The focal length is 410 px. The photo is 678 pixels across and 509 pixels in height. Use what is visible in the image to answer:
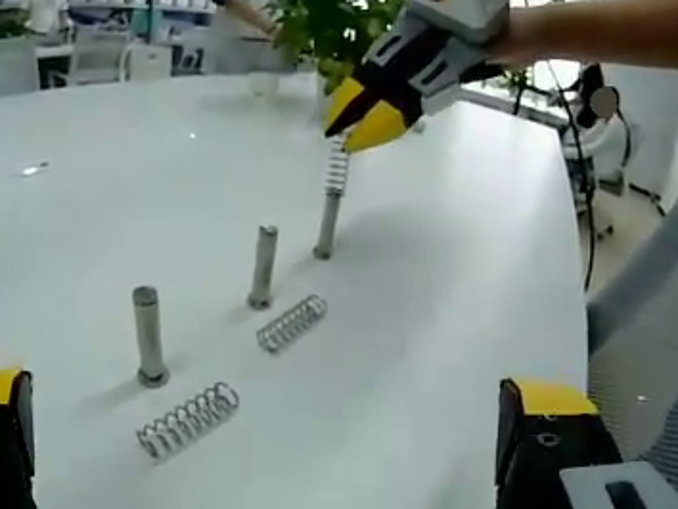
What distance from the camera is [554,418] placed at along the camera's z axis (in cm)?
8.8

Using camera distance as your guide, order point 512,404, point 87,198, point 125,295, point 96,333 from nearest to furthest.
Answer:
point 512,404
point 96,333
point 125,295
point 87,198

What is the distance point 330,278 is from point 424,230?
0.149m

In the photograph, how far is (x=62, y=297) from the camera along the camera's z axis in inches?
8.62

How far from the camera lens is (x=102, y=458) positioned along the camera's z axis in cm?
14.2

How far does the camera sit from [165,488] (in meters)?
0.140

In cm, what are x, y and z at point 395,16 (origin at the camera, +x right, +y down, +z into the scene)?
(13.5, -49.2, 74.2)

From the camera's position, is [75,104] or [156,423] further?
[75,104]

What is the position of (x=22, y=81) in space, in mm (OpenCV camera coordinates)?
(-887, -466, 804)

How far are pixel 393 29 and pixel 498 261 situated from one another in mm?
237

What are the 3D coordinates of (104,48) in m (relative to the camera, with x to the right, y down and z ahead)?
(-1.620, -1.414, 2.211)

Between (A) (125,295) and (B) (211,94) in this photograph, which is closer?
(A) (125,295)

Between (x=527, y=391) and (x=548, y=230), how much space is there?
44.0 cm

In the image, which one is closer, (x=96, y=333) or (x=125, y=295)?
(x=96, y=333)

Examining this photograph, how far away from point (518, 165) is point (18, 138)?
0.919 metres

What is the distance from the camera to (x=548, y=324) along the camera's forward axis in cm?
29.7

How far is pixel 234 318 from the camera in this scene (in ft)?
0.815

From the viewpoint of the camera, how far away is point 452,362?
0.813 ft

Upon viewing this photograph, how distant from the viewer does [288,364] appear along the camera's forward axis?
0.225 metres

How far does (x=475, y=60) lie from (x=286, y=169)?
0.304 metres

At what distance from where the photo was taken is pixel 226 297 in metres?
0.264

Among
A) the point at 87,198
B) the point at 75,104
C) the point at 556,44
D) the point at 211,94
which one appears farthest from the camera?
the point at 211,94

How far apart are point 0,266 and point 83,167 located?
8.88 inches
